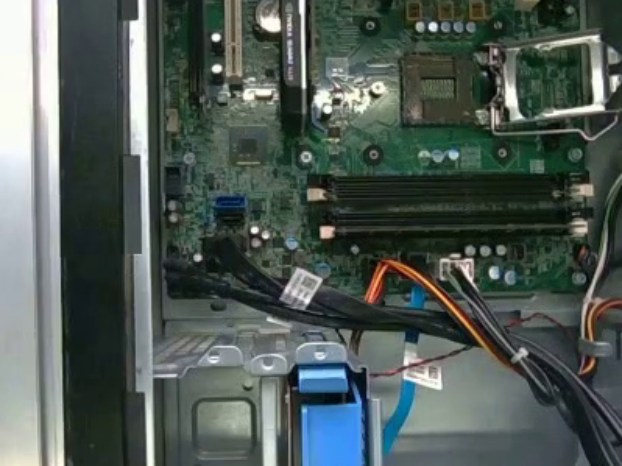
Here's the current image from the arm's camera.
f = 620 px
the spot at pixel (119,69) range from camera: 0.197m
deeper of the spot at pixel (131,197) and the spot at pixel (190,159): the spot at pixel (190,159)
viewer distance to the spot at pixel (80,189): 0.192m
